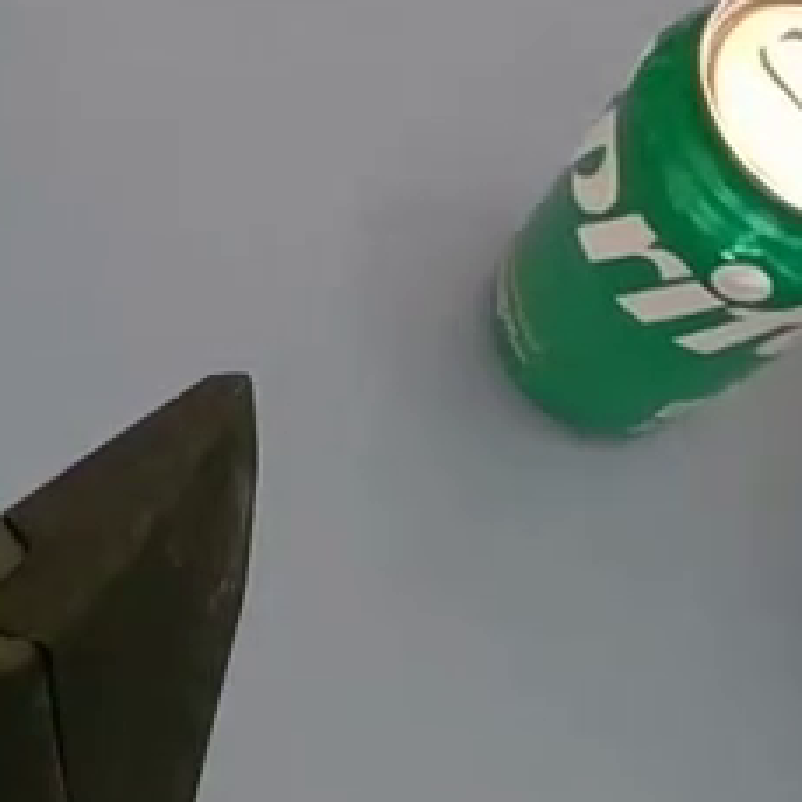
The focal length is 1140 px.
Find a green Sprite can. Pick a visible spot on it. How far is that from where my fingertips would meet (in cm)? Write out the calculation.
Where the fingertips would meet: pixel (576, 439), depth ≈ 10.9 cm
Green Sprite can: pixel (744, 204), depth ≈ 20.2 cm
Ahead = object depth - fingertip depth = 20.2 - 10.9 = 9.3 cm
Right of the fingertips ≈ 3.9 cm
Down from the fingertips ≈ -2.6 cm
Total distance = √(ahead² + right² + down²) = √(9.3² + 3.9² + (-2.6)²) = 10.4 cm
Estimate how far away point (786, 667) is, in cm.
28.8
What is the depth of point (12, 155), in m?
0.289
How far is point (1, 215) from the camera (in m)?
0.282
